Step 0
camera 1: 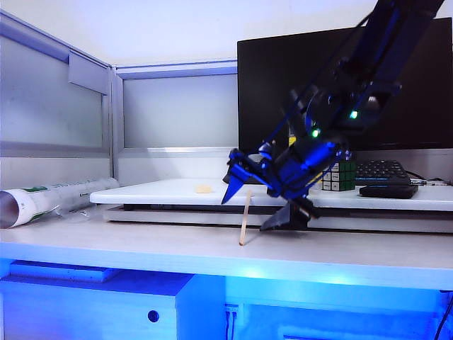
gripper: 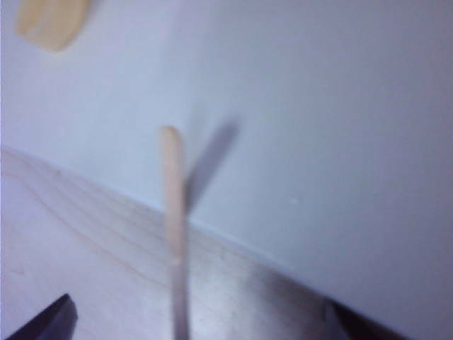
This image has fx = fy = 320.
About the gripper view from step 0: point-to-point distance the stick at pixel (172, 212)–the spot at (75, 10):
9.7 cm
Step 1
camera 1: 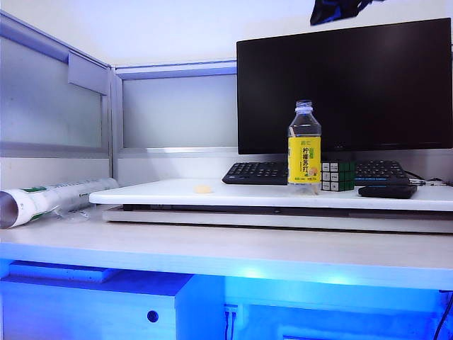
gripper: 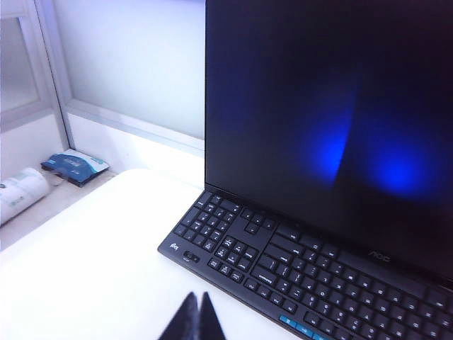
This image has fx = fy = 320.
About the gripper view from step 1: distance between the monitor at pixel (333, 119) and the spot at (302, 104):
4.0 cm
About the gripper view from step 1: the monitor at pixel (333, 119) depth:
37.3 cm
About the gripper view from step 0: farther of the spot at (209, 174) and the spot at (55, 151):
the spot at (55, 151)
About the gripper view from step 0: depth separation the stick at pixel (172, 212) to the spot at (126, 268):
9.3 cm
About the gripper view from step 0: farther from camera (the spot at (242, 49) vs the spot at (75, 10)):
the spot at (75, 10)
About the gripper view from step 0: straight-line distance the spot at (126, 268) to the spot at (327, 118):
14.5 cm
